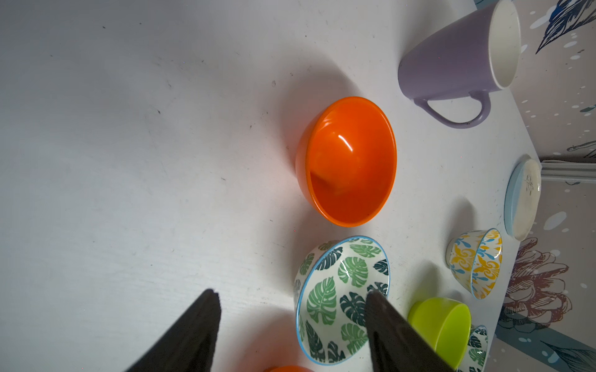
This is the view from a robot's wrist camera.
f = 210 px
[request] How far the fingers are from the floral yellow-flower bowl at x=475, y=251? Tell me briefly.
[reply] 39.0 cm from the fingertips.
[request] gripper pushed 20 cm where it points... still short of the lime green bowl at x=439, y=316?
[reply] no
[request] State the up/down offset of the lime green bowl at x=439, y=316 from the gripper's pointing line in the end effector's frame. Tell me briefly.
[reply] Approximately 21.8 cm down.
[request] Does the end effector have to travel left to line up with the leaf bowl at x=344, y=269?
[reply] no
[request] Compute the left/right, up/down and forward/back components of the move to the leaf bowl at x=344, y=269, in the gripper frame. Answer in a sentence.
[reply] You'd move 6.1 cm right, 11.5 cm down and 11.9 cm forward.
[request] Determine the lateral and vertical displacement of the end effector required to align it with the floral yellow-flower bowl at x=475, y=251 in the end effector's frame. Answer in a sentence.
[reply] It's 29.7 cm right and 16.2 cm down.
